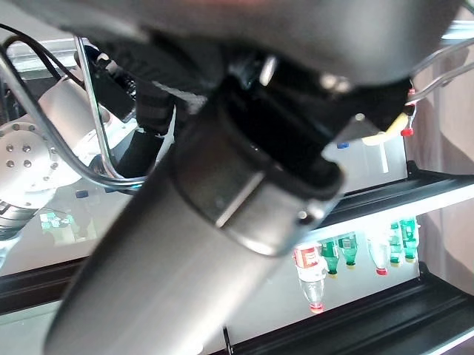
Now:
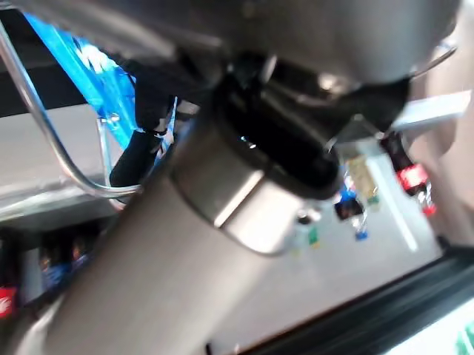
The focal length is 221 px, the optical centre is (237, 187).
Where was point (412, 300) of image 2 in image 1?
[364, 204]
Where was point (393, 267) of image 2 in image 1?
[358, 185]
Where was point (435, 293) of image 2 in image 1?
[383, 202]
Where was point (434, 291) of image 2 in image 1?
[383, 200]
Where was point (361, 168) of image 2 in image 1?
hidden
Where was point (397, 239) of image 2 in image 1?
[368, 164]
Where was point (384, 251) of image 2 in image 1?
[354, 172]
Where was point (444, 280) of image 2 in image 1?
[394, 194]
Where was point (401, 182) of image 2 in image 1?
hidden
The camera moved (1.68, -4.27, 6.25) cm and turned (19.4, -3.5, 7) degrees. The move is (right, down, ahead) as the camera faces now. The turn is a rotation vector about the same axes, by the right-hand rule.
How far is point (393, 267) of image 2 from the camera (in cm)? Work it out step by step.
Same point in image 1: (358, 185)
Lens distortion: small
With the camera's turn undone = (358, 185) rotated by (-19.4, 3.5, -7) degrees = (386, 246)
Shift in y = 246 - 267 = -21 px
Pixels from centre = 246 - 187 = 59 px
Depth = (focal length × move down - pixels from centre × move ahead) / shift = (221 × (-4.27) - 59 × 6.25) / (-21) = (-943.67 - 368.75) / (-21) = -1312.42 / (-21) = 62.5 cm
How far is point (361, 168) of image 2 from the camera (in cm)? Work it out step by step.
Same point in image 1: hidden, so can't triangulate
Depth ≈ 67.4 cm
